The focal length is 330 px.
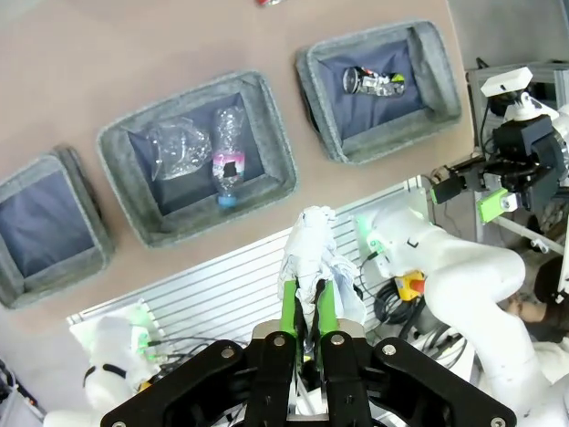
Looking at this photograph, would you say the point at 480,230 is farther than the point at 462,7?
Yes

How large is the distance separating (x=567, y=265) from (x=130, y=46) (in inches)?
78.69

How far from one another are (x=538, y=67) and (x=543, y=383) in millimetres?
1522

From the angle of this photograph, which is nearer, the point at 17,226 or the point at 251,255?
the point at 17,226

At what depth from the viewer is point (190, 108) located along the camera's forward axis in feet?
1.741

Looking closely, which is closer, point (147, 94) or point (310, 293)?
point (310, 293)

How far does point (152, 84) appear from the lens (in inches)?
19.95

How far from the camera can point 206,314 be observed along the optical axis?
0.826m

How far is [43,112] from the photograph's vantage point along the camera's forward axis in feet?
1.508

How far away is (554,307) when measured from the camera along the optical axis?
1.331m

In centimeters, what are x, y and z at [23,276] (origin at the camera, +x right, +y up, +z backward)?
(-54.2, -12.9, -52.3)

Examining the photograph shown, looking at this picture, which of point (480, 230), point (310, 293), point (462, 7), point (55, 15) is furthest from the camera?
point (480, 230)

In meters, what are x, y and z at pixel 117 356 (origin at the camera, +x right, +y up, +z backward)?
(-0.387, -0.327, -0.645)

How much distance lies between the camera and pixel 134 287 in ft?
1.993

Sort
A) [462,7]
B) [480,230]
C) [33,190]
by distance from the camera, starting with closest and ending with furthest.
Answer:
[33,190]
[462,7]
[480,230]

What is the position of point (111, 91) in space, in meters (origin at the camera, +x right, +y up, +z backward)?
(-0.298, 0.209, -0.489)

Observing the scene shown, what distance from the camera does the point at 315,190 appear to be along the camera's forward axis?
64.9cm

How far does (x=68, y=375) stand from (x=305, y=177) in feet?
6.460

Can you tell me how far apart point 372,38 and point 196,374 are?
637 mm

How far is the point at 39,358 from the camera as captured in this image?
1477 millimetres

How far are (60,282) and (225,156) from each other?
1.295 feet

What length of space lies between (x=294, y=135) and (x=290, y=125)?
2.1 cm

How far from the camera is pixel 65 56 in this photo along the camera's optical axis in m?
0.441
